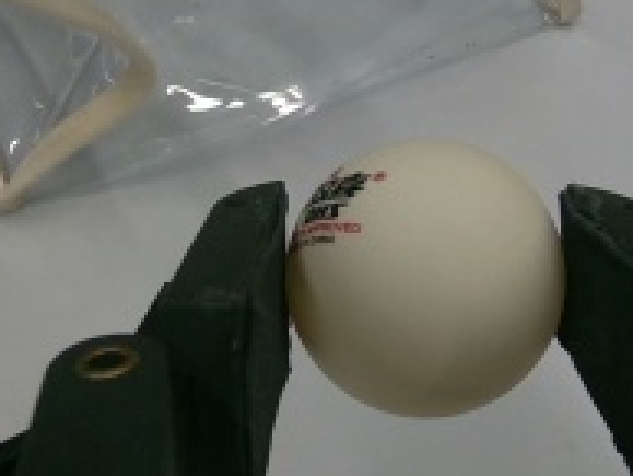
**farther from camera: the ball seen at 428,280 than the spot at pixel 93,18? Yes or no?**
No

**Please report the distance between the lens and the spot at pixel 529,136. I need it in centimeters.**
~26.9 centimeters

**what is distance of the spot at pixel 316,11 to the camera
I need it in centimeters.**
~29.3 centimeters

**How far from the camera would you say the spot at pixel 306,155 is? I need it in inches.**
~10.0 inches

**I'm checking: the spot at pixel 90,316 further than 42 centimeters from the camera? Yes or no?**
No

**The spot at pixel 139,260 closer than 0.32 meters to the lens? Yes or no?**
Yes

